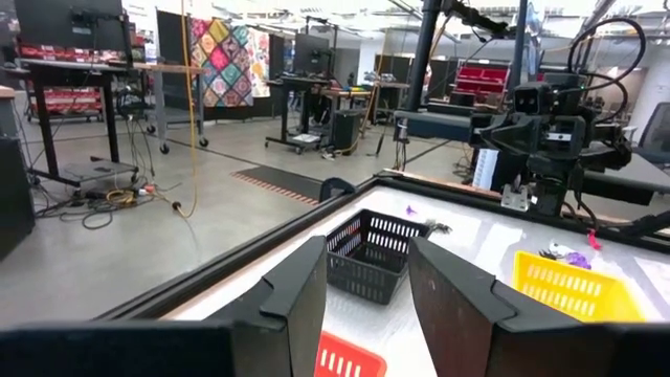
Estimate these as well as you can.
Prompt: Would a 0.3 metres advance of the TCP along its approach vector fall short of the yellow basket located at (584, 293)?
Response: nope

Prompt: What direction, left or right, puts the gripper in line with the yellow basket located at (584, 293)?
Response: right

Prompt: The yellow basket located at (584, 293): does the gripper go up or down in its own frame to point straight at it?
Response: down

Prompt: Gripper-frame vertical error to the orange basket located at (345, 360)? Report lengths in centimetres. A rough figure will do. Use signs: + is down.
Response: 15

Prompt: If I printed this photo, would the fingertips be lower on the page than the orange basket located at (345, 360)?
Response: nope

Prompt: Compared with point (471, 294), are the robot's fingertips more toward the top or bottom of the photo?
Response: top

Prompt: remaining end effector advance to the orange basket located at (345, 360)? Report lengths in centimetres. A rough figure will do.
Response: 9

